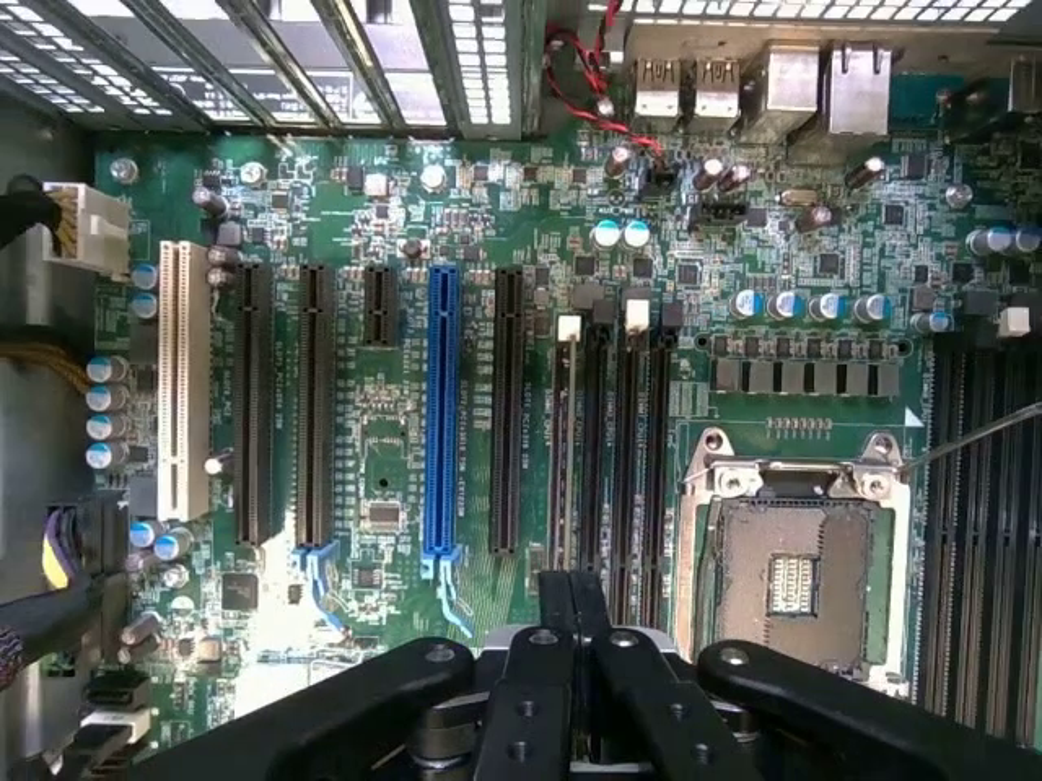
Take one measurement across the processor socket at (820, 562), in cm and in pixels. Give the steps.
True span ≈ 7.8 cm
Opposite edges: (674, 559), (907, 564)
Span in pixels = √((907 − 674)² + (564 − 559)²) = 233 px
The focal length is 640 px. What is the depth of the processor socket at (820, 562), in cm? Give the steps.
Depth = focal length × true span ÷ span in pixels = 640 × 7.8 ÷ 233 = 21.4 cm
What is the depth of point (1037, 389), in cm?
20.5
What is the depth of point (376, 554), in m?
0.211
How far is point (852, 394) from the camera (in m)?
0.203
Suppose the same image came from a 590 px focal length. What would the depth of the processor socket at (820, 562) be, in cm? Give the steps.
Depth = focal length × true span ÷ span in pixels = 590 × 7.8 ÷ 233 = 19.8 cm
